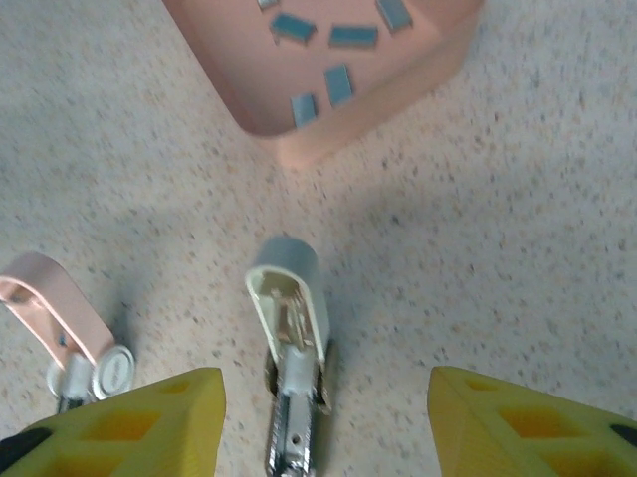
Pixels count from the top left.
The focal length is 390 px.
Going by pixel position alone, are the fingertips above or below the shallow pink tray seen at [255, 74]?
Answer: below
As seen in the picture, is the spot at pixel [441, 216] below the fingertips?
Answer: no
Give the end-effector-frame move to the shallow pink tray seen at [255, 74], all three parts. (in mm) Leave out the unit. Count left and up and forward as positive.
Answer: (42, 60, 189)
